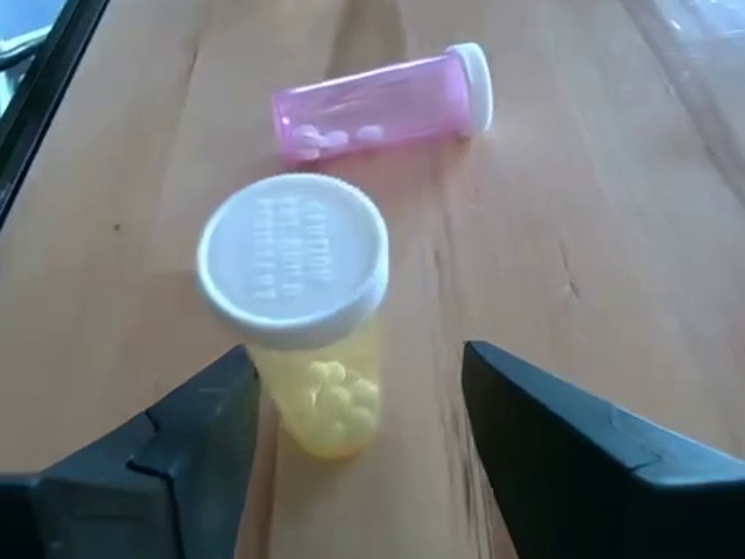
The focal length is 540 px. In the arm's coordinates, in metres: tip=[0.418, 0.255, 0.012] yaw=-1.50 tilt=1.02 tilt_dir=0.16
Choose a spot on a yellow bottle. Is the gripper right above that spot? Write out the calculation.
Yellow bottle: at (296, 331)
Where the gripper would land: (371, 361)
Offset right in the picture ≈ -0.008 m
Offset up in the picture ≈ -0.016 m, ignoring height (the point only appears above the landing spot because of the viewpoint)
Picture right, in the arm's axes = (cos(yaw), sin(yaw)) = (cos(-1.50), sin(-1.50)) = (0.071, -0.997)
Picture up, in the arm's axes = (-sin(yaw), cos(yaw)) = (0.997, 0.071)
Move = offset right * picture right + offset up * picture up = -0.008 * (0.071, -0.997) + (-0.016) * (0.997, 0.071) = (-0.017, 0.007) m
Target = tip + move = (0.418, 0.255) + (-0.017, 0.007) = (0.401, 0.262) m
Length of the move = sqrt((-0.017)^2 + 0.007^2) = 0.018 m
Lined up (within 0.02 m)? 0.018 < 0.02, so yes
